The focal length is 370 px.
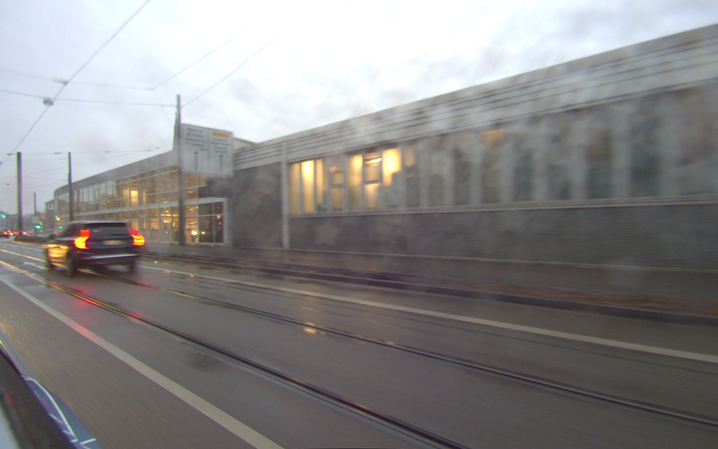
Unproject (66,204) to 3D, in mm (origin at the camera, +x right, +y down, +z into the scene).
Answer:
(-38610, -2385, 50137)

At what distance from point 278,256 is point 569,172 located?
11898 mm

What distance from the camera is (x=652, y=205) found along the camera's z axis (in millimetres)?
9753

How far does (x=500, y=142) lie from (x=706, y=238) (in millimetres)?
5833

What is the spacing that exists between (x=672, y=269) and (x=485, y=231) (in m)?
4.92

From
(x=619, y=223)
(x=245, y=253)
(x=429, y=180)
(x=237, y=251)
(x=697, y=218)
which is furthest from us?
(x=237, y=251)

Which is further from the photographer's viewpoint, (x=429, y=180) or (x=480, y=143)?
(x=429, y=180)

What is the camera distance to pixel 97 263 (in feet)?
34.5

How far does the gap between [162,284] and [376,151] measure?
32.1 feet

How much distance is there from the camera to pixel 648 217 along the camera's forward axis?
9.81m

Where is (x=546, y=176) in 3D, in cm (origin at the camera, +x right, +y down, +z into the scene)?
(593, -139, 1146)

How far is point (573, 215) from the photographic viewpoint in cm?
1098

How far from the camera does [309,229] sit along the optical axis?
729 inches

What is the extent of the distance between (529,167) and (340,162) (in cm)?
909

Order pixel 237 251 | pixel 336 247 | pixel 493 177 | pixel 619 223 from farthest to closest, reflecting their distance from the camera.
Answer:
pixel 237 251 → pixel 336 247 → pixel 493 177 → pixel 619 223

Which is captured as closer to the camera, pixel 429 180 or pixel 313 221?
pixel 429 180

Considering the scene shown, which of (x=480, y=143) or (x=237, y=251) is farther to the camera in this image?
(x=237, y=251)

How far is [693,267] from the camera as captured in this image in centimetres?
925

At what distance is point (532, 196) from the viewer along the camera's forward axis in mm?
11787

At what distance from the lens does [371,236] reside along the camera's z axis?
15.9 m

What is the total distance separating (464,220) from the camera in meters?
13.2

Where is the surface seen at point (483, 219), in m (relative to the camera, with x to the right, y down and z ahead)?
(4.43, -0.13, 12.73)

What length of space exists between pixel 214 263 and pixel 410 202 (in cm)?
795
